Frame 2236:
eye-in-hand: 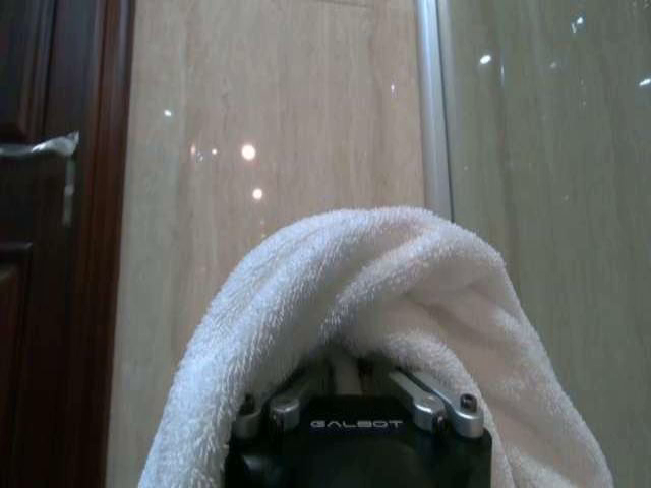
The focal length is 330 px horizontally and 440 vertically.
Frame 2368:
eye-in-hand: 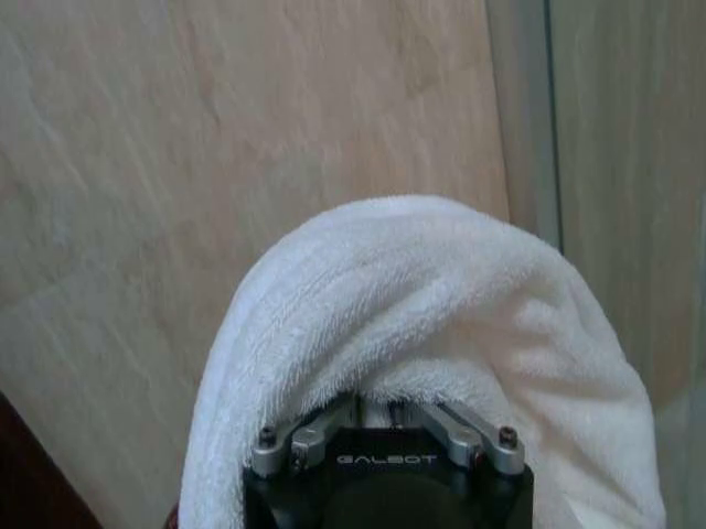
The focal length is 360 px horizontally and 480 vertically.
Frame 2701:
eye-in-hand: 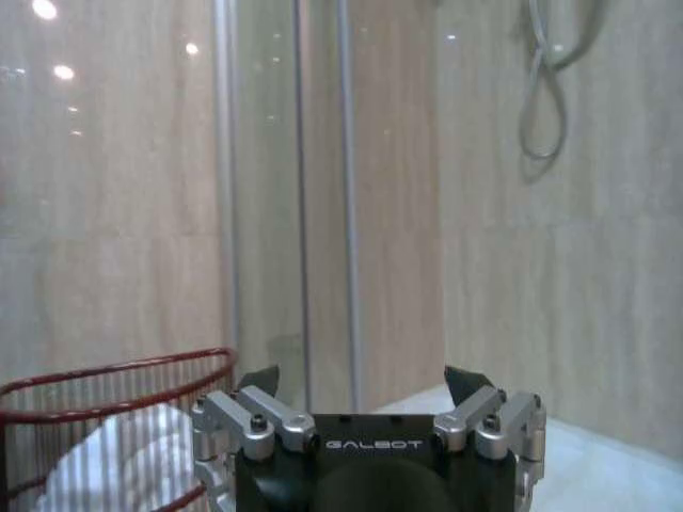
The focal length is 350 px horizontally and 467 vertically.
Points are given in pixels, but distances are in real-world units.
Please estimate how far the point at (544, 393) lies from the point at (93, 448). 1062 mm.
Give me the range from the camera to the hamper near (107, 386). 716 mm.
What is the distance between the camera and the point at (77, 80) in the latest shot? 717 mm.
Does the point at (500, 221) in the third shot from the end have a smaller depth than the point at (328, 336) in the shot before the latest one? No.
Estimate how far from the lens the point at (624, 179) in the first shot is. 639 mm.
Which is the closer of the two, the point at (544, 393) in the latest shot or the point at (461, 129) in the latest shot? The point at (544, 393) in the latest shot.
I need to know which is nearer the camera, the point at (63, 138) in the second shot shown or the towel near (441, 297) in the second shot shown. The towel near (441, 297) in the second shot shown.
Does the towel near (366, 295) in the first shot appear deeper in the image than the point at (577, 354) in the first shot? No.
